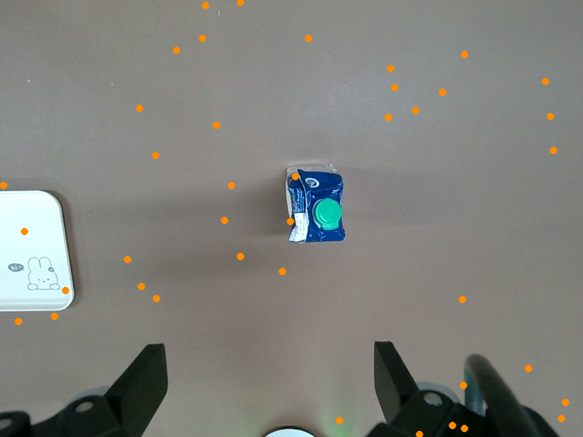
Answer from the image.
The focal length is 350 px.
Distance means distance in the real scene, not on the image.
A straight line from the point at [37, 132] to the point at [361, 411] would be 30.3 inches long.
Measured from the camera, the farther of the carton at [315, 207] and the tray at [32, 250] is the tray.
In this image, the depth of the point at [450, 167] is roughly 22.8 inches.
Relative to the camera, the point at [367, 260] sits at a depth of 24.3 inches.
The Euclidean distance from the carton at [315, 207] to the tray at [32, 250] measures 21.3 inches.
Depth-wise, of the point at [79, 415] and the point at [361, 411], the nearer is the point at [79, 415].
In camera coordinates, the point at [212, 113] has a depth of 22.4 inches.
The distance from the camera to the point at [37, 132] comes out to 22.8 inches.
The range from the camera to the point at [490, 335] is 25.3 inches.
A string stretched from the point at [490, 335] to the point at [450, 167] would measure 12.8 inches.
